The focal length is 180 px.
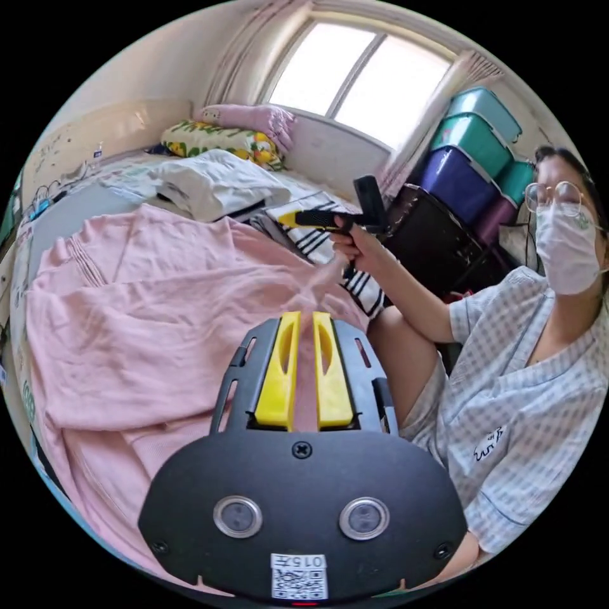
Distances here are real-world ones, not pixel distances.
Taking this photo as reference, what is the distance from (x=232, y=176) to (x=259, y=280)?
1.591 feet

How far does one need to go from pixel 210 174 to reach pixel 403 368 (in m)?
0.834

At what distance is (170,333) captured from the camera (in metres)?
0.205

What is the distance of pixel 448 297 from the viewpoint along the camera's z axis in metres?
1.119

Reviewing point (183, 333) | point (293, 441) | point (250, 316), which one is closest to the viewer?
point (293, 441)

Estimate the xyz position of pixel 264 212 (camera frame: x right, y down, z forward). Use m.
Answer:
(-0.117, -0.267, 0.433)

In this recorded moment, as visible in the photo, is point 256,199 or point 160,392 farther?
point 256,199

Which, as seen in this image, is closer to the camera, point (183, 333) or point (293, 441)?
point (293, 441)

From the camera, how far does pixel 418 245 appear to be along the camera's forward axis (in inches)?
41.16

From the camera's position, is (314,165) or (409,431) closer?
(409,431)

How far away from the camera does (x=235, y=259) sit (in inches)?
13.38

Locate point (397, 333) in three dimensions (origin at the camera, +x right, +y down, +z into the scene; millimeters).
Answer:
(228, 60, 414)

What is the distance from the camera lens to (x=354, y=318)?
1.314ft

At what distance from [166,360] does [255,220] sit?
1.364 feet

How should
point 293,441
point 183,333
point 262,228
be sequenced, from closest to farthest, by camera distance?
point 293,441 → point 183,333 → point 262,228

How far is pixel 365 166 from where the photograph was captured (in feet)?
4.258

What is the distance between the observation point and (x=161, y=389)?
0.159m

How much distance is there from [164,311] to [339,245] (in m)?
0.314

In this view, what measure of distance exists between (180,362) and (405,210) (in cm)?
134.4

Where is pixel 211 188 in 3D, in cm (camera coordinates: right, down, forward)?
(-30.4, -38.5, 43.6)

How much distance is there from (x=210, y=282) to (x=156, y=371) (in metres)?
0.172

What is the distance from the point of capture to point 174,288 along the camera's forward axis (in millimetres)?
245

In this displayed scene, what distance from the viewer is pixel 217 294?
0.904ft
